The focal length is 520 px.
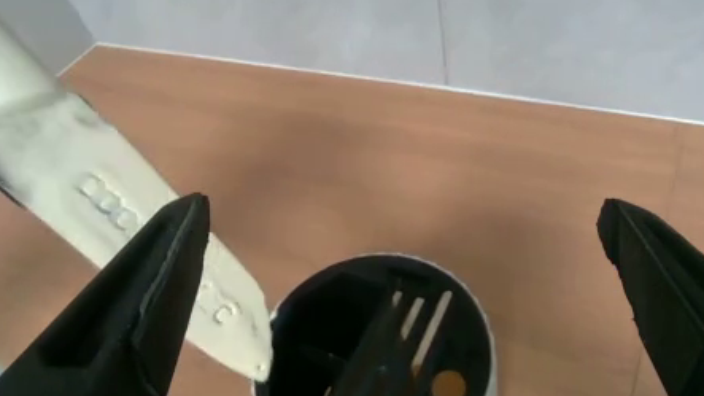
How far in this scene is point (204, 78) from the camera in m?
0.984

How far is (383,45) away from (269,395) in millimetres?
621

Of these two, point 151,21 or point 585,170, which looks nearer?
point 585,170

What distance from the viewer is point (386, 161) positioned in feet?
2.381

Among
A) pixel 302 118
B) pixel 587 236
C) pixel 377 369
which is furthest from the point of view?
pixel 302 118

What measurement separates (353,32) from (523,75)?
0.869ft

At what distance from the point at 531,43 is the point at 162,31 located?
0.703m

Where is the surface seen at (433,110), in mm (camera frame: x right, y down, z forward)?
(121, -129, 776)

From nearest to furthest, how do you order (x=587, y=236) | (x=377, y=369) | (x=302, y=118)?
(x=377, y=369) → (x=587, y=236) → (x=302, y=118)

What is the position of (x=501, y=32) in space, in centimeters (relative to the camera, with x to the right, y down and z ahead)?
(20.0, -22.0, 69.6)

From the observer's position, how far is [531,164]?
659mm

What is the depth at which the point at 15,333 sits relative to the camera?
667 mm

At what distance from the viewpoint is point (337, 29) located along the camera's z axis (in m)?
0.820

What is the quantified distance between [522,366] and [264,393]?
11.48 inches

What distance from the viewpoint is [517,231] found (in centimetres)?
59.2

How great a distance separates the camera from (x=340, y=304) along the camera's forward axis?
341 millimetres

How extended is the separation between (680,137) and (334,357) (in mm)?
548

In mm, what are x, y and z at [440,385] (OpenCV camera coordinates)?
(49, 104, 280)

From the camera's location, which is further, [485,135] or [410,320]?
[485,135]

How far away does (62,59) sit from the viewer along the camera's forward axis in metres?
1.101

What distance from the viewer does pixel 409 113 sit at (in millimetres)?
785

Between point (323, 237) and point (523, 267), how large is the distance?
0.804ft
